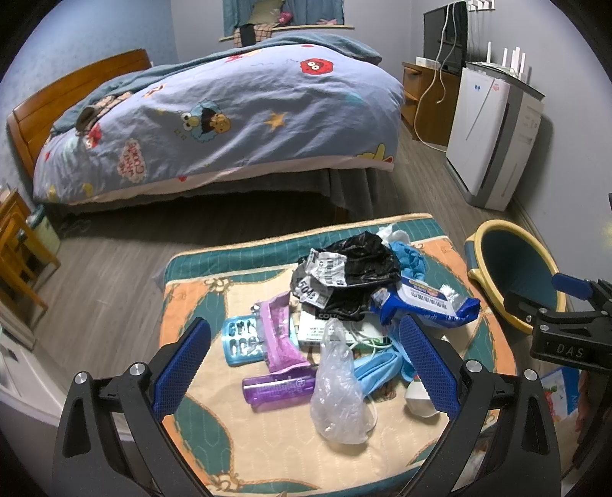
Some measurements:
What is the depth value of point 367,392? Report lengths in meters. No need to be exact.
The depth is 0.22 m.
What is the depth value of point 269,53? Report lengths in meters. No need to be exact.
The depth is 0.46 m.
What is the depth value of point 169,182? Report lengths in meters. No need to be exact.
The depth is 0.60 m.
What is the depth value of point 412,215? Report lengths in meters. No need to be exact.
The depth is 0.42 m.
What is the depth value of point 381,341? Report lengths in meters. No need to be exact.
The depth is 0.27 m.
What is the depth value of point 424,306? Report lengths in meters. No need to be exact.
The depth is 0.24 m.
